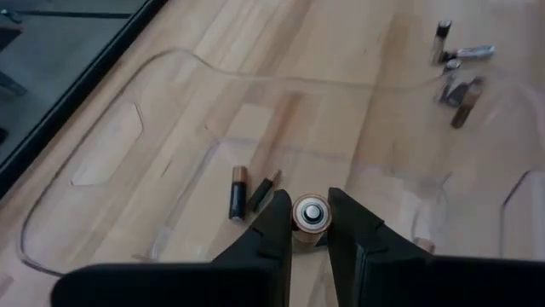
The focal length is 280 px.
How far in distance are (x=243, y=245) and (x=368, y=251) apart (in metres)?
0.028

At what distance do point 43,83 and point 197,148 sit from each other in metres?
2.665

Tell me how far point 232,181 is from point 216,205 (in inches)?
1.16

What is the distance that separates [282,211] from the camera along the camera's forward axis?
8.4 centimetres

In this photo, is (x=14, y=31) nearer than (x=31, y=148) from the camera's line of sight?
No

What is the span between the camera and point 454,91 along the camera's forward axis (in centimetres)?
25.6

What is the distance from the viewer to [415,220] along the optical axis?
8.26 inches

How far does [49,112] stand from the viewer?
37.6 centimetres

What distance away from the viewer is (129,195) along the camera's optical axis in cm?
28.9

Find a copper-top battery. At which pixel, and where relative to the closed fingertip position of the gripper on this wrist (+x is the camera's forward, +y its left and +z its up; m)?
(311,216), offset (-0.020, -0.002, 0.000)

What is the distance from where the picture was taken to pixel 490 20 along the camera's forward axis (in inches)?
11.37

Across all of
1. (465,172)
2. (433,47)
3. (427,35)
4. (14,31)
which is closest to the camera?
(465,172)

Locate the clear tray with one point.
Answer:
(171, 95)

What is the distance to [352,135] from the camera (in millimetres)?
260

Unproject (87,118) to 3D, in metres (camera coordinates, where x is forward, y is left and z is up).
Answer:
(0.374, 0.256, 0.052)

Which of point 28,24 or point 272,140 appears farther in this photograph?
point 28,24

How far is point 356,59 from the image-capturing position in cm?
30.7

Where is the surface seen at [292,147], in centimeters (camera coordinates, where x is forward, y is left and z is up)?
(27.0, -1.8, 0.9)

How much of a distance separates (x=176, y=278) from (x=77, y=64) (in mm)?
2801
